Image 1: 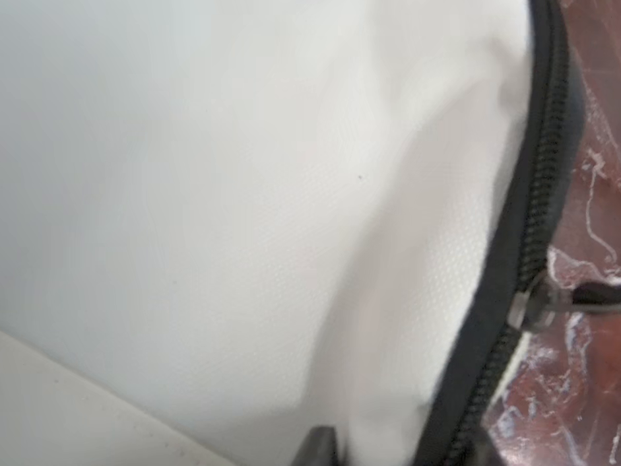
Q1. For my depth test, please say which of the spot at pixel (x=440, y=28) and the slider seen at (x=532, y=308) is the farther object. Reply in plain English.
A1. Measured from the camera, the farther of the spot at pixel (x=440, y=28) and the slider seen at (x=532, y=308) is the spot at pixel (x=440, y=28).

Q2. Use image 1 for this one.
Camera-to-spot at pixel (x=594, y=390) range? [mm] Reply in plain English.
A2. The spot at pixel (x=594, y=390) appears at a camera distance of 205 mm.

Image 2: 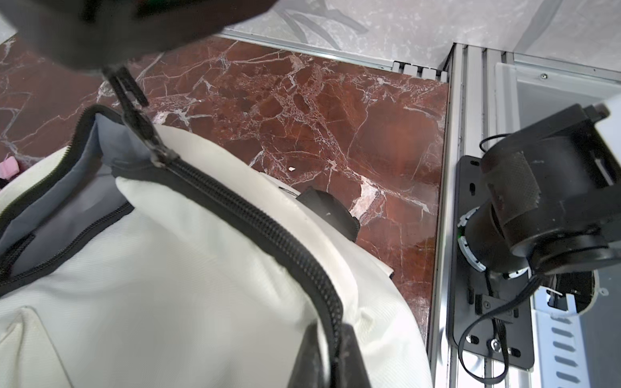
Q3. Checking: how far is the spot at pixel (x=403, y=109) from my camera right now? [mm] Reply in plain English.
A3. The camera sees the spot at pixel (x=403, y=109) at a depth of 366 mm.

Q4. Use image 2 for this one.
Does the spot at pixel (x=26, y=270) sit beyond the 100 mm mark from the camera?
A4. yes

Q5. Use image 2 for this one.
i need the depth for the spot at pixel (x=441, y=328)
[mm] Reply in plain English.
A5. The spot at pixel (x=441, y=328) appears at a camera distance of 247 mm.

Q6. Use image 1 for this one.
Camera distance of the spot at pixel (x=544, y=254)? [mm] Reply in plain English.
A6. The estimated depth of the spot at pixel (x=544, y=254) from the camera is 77 mm.

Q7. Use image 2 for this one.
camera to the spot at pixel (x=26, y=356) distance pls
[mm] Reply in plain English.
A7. Looking through the camera, the spot at pixel (x=26, y=356) is about 175 mm away.

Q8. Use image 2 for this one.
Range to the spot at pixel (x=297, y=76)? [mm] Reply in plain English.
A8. From the lens, the spot at pixel (x=297, y=76) is about 405 mm away.

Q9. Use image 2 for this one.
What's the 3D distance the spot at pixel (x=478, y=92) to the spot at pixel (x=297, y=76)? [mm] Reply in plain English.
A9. In the real scene, the spot at pixel (x=478, y=92) and the spot at pixel (x=297, y=76) are separated by 270 mm, point to point.

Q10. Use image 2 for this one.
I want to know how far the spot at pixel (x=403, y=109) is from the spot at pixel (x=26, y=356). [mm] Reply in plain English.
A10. As the crow flies, the spot at pixel (x=403, y=109) to the spot at pixel (x=26, y=356) is 410 mm.

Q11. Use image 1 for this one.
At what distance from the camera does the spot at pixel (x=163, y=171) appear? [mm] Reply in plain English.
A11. The distance between the lens and the spot at pixel (x=163, y=171) is 126 mm.

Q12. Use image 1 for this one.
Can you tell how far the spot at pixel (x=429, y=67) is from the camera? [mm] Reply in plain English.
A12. The distance from the camera to the spot at pixel (x=429, y=67) is 104 mm.

